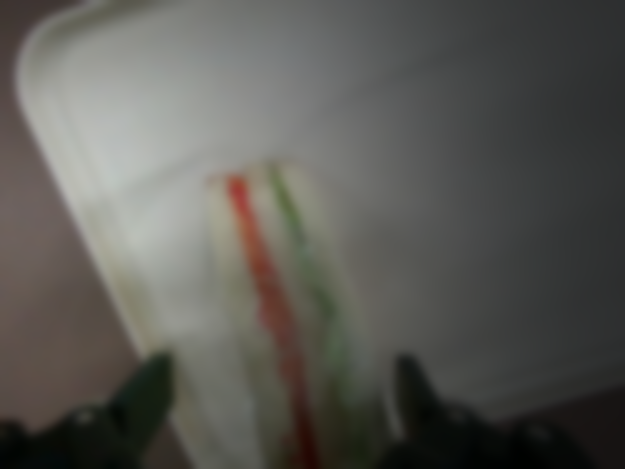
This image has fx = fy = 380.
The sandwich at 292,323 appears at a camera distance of 14.3 centimetres.
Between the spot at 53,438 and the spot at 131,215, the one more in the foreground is the spot at 53,438.
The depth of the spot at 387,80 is 18.5 centimetres.
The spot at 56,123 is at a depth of 18.7 centimetres.
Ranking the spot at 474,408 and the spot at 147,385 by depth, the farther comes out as the spot at 474,408.
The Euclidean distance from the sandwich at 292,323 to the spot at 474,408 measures 14.5 centimetres.
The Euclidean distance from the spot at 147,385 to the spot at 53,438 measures 3.1 centimetres.
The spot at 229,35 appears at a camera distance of 18.0 centimetres.
